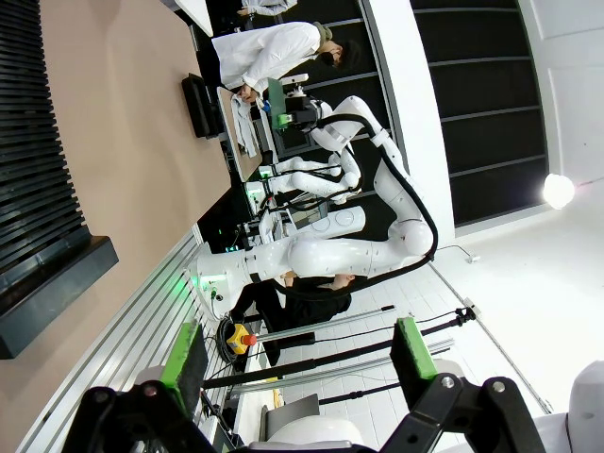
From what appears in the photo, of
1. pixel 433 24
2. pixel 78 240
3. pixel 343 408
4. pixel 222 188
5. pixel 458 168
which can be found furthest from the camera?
pixel 458 168

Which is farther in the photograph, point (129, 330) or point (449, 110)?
point (449, 110)

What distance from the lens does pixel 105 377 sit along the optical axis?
0.47 m

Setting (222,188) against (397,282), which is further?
(397,282)

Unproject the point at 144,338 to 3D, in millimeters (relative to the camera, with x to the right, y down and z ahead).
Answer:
(-330, 225, 646)

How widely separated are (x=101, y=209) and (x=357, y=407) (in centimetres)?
300.1

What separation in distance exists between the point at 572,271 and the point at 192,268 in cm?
466.9

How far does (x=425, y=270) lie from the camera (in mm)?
4692

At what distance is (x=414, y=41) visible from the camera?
13.708 feet

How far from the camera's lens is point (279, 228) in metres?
2.81

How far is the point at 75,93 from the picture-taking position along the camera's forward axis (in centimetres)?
34.1

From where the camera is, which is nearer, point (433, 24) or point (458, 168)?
point (433, 24)

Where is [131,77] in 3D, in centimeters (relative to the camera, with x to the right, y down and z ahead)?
(-30.0, -27.2, 51.0)

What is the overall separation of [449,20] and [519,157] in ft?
8.48

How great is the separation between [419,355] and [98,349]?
563 millimetres

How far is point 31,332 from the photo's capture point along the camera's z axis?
176mm

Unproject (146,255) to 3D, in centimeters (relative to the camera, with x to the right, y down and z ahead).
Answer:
(-22.9, 3.5, 47.1)

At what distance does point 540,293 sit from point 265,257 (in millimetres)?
3897

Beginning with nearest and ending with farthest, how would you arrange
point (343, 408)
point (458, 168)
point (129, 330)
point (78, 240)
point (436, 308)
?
point (78, 240)
point (129, 330)
point (343, 408)
point (436, 308)
point (458, 168)

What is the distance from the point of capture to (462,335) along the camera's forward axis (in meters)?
3.27

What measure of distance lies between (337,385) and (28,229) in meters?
3.30

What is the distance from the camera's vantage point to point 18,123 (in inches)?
8.47

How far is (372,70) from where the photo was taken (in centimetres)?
464.4
